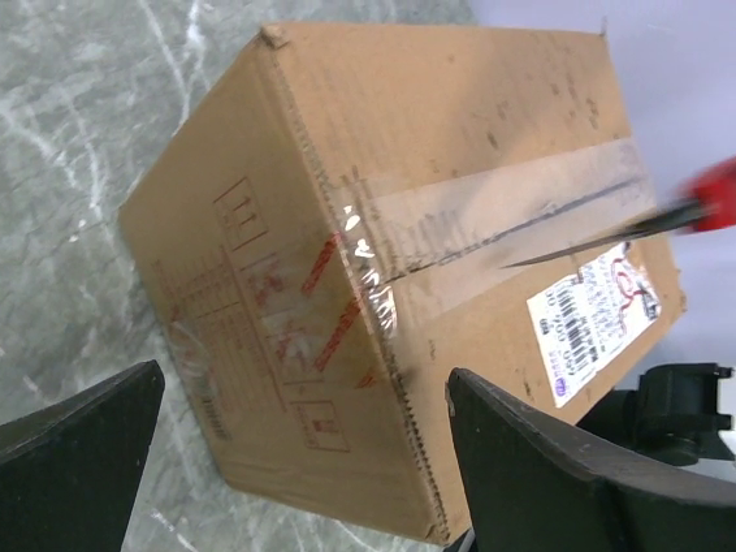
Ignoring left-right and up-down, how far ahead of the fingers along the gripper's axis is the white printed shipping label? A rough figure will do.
~0.08 metres
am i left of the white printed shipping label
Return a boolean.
true
